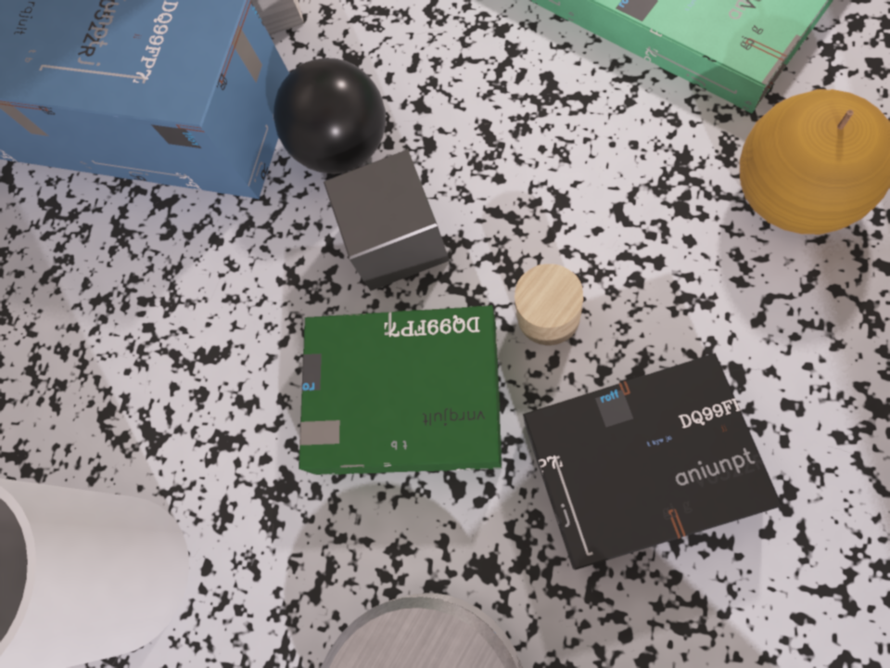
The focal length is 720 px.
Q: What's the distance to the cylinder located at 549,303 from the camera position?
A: 12.7 inches from the camera.
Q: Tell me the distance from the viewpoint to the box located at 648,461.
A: It's 11.7 inches away.
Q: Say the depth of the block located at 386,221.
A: Estimated at 12.9 inches.
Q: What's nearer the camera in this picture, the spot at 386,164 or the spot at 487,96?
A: It looks like the spot at 386,164 is nearer.
